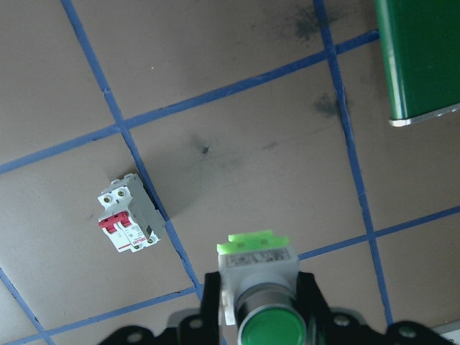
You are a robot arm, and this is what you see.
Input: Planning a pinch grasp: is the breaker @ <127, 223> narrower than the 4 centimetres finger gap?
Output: no
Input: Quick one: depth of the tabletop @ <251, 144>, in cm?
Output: 39.2 centimetres
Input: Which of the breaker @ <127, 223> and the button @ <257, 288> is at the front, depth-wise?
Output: the button
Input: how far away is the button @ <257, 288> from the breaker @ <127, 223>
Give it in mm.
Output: 256 millimetres
